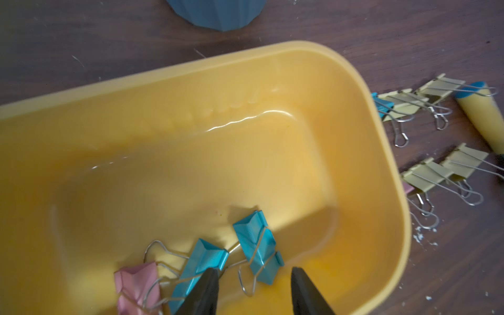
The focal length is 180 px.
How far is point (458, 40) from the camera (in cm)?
24.2
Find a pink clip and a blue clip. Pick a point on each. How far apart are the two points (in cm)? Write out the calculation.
Pink clip: at (135, 279), depth ≈ 12.6 cm
Blue clip: at (249, 227), depth ≈ 14.5 cm
Offset across the image ≈ 8.6 cm
Depth offset = 14.5 - 12.6 = 1.9 cm
Straight-line distance = sqrt(offset across the image^2 + depth offset^2) = sqrt(8.6^2 + 1.9^2) = 8.8 cm
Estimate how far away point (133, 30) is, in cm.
14.8
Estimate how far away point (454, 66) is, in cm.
23.7
